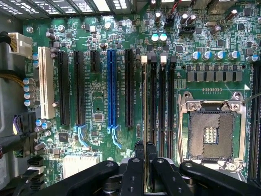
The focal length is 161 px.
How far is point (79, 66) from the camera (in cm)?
19.2
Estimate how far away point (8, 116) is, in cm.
19.0
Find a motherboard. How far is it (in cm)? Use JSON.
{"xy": [98, 102], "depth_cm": 20.1}
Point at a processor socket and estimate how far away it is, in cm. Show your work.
Position in the image: (212, 135)
Edge pixels: (177, 131), (245, 131)
Span in the image = 245 - 177 = 68 px
Real span ~ 7.8 cm
Depth = focal length * real span / span in the image = 161 * 7.8 / 68 = 18.5 cm
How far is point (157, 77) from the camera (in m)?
0.189
